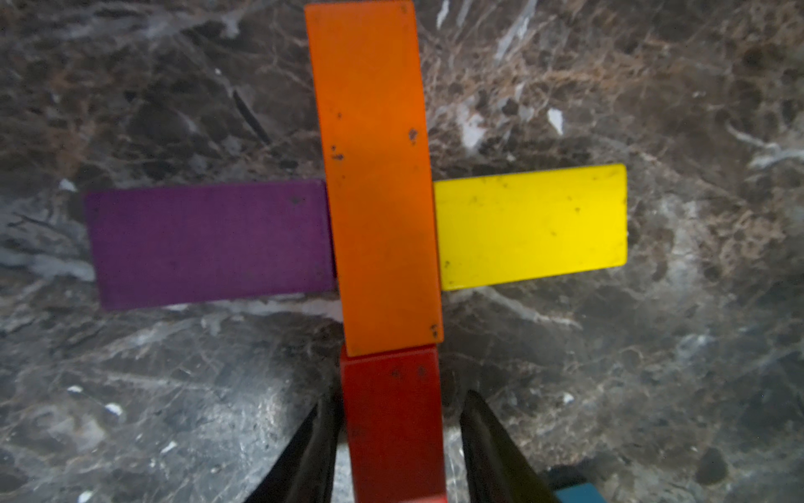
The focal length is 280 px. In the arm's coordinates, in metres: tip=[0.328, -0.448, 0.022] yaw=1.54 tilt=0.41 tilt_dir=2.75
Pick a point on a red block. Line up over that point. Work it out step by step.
Red block: at (392, 434)
Going straight down, the gripper lands at: (395, 403)
Error right in the image: about -0.002 m
Error up in the image: about -0.002 m
Image right, in the arm's axes = (cos(yaw), sin(yaw)) = (cos(1.54), sin(1.54)) = (0.031, 1.000)
Image up, in the arm's axes = (-sin(yaw), cos(yaw)) = (-1.000, 0.031)
Move = error right * image right + error up * image up = -0.002 * (0.031, 1.000) + (-0.002) * (-1.000, 0.031) = (0.002, -0.002) m
New position = tip + move = (0.328, -0.448) + (0.002, -0.002) = (0.330, -0.450) m
Distance to move = sqrt(0.002^2 + (-0.002)^2) = 0.003 m
Lined up to begin with (within 0.02 m)? 0.003 < 0.02, so yes
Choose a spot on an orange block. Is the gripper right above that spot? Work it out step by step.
Orange block: at (373, 175)
Going straight down, the gripper lands at: (395, 403)
Error right in the image: about -0.007 m
Error up in the image: about 0.069 m
Image right, in the arm's axes = (cos(yaw), sin(yaw)) = (cos(1.54), sin(1.54)) = (0.031, 1.000)
Image up, in the arm's axes = (-sin(yaw), cos(yaw)) = (-1.000, 0.031)
Move = error right * image right + error up * image up = -0.007 * (0.031, 1.000) + 0.069 * (-1.000, 0.031) = (-0.069, -0.005) m
New position = tip + move = (0.328, -0.448) + (-0.069, -0.005) = (0.259, -0.453) m
Distance to move = sqrt((-0.069)^2 + (-0.005)^2) = 0.069 m
Lined up (within 0.02 m)? 0.069 >= 0.02, so no
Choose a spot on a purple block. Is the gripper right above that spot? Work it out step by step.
Purple block: at (208, 244)
Going straight down, the gripper lands at: (395, 403)
Error right in the image: about -0.050 m
Error up in the image: about 0.052 m
Image right, in the arm's axes = (cos(yaw), sin(yaw)) = (cos(1.54), sin(1.54)) = (0.031, 1.000)
Image up, in the arm's axes = (-sin(yaw), cos(yaw)) = (-1.000, 0.031)
Move = error right * image right + error up * image up = -0.050 * (0.031, 1.000) + 0.052 * (-1.000, 0.031) = (-0.054, -0.048) m
New position = tip + move = (0.328, -0.448) + (-0.054, -0.048) = (0.274, -0.496) m
Distance to move = sqrt((-0.054)^2 + (-0.048)^2) = 0.072 m
Lined up (within 0.02 m)? 0.072 >= 0.02, so no
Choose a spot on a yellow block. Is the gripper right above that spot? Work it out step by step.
Yellow block: at (530, 227)
Going straight down, the gripper lands at: (395, 403)
Error right in the image: about 0.039 m
Error up in the image: about 0.055 m
Image right, in the arm's axes = (cos(yaw), sin(yaw)) = (cos(1.54), sin(1.54)) = (0.031, 1.000)
Image up, in the arm's axes = (-sin(yaw), cos(yaw)) = (-1.000, 0.031)
Move = error right * image right + error up * image up = 0.039 * (0.031, 1.000) + 0.055 * (-1.000, 0.031) = (-0.054, 0.041) m
New position = tip + move = (0.328, -0.448) + (-0.054, 0.041) = (0.274, -0.407) m
Distance to move = sqrt((-0.054)^2 + 0.041^2) = 0.068 m
Lined up (within 0.02 m)? 0.068 >= 0.02, so no
